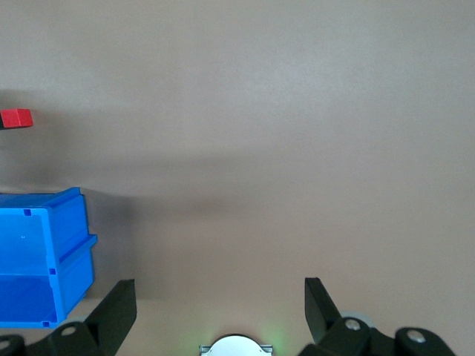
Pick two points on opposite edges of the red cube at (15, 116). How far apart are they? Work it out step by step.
Actual size ≈ 3.8 cm
Opposite edges: (15, 108), (16, 127)
Size in pixels = √((16 − 15)² + (127 − 108)²) = 19 px
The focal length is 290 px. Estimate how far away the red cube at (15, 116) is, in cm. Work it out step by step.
Distance = focal length × actual size / size in pixels = 290 × 3.8 / 19 = 58.0 cm
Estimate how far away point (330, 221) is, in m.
0.643
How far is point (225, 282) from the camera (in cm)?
68.7
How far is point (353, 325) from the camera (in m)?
0.102
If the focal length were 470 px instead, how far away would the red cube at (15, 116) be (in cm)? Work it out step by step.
Distance = focal length × actual size / size in pixels = 470 × 3.8 / 19 = 94.0 cm
